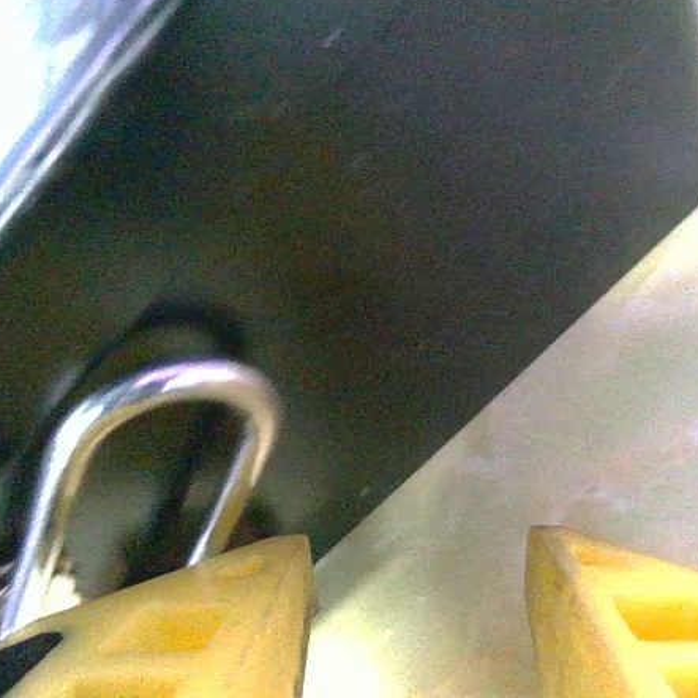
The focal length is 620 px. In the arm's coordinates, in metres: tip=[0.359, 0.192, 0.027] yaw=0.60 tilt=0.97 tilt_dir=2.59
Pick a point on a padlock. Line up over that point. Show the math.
Padlock: pixel (176, 381)
Spot straight below the gripper: (470, 563)
Offset right in the picture ≈ -0.005 m
Offset up in the picture ≈ 0.018 m
Picture right, in the arm's axes = (cos(yaw), sin(yaw)) = (cos(0.60), sin(0.60)) = (0.825, 0.565)
Picture up, in the arm's axes = (-sin(yaw), cos(yaw)) = (-0.565, 0.825)
Move = offset right · picture right + offset up · picture up = -0.005 · (0.825, 0.565) + 0.018 · (-0.565, 0.825) = (-0.014, 0.012) m
Target = tip + move = (0.359, 0.192) + (-0.014, 0.012) = (0.345, 0.204) m
Distance to move = √((-0.014)² + 0.012²) = 0.018 m
Already lined up (within 0.02 m)? 0.018 < 0.02, so yes
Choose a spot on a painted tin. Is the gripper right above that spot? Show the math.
Painted tin: pixel (373, 177)
Spot straight below the gripper: (470, 563)
Offset right in the picture ≈ 0.020 m (measured parallel to the ground, though from here the point appears left of the landing spot)
Offset up in the picture ≈ 0.037 m
Picture right, in the arm's axes = (cos(yaw), sin(yaw)) = (cos(0.60), sin(0.60)) = (0.825, 0.565)
Picture up, in the arm's axes = (-sin(yaw), cos(yaw)) = (-0.565, 0.825)
Move = offset right · picture right + offset up · picture up = 0.020 · (0.825, 0.565) + 0.037 · (-0.565, 0.825) = (-0.004, 0.042) m
Target = tip + move = (0.359, 0.192) + (-0.004, 0.042) = (0.355, 0.234) m
Distance to move = √((-0.004)² + 0.042²) = 0.042 m
Lined up (within 0.02 m)? 0.042 ≥ 0.02, so no
